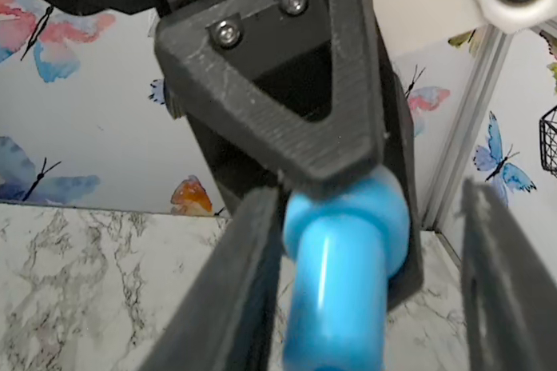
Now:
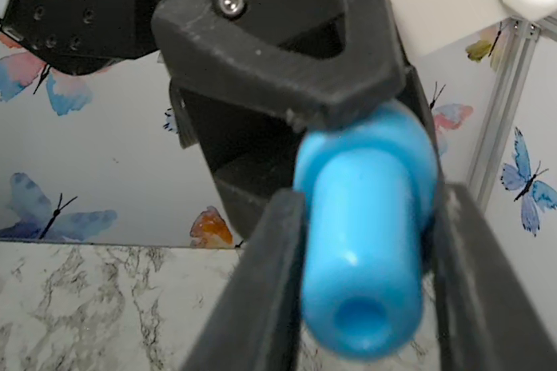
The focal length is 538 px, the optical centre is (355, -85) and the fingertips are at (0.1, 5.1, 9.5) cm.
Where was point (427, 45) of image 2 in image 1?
[410, 47]
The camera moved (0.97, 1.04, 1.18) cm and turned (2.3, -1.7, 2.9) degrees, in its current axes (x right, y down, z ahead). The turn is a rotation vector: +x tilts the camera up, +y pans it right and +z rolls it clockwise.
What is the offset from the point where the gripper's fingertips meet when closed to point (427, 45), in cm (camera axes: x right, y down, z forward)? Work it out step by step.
In image 1: (410, 47)
Lens distortion: small
Without the rotation = (410, 47) rotated by (-2.3, 1.7, -2.9) degrees = (434, 67)
Shift in y = 67 − 45 = 22 px
Pixels from centre = 67 − (-85) = 152 px
Depth = (focal length × move down − pixels from centre × move ahead) / shift = (538 × 1.04 − 152 × 1.18) / 22 = (559.52 − 179.36) / 22 = 380.16 / 22 = 17.3 cm
Right of the camera ≈ 2.3 cm
Down from the camera ≈ 3.9 cm
Offset = (right, down, depth) − fingertips = (2.3, 3.9, 17.3) − (0.1, 5.1, 9.5) = (2.2, -1.2, 7.8) cm
Would the fingertips close on that exact spot? no
